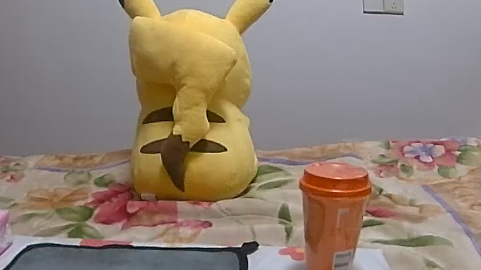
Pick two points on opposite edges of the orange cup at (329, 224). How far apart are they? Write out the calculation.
Actual size ≈ 6.4 cm
Edges: (304, 226), (361, 222)
Size in pixels = √((361 - 304)² + (226 - 222)²) = 57 px
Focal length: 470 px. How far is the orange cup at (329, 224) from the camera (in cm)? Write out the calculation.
Depth = focal length · actual size / size in pixels = 470 · 6.4 / 57 = 52.8 cm
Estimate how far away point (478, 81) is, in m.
1.677
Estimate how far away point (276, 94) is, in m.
1.790
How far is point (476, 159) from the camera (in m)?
0.948
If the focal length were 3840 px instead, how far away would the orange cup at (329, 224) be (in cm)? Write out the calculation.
Depth = focal length · actual size / size in pixels = 3840 · 6.4 / 57 = 431.2 cm
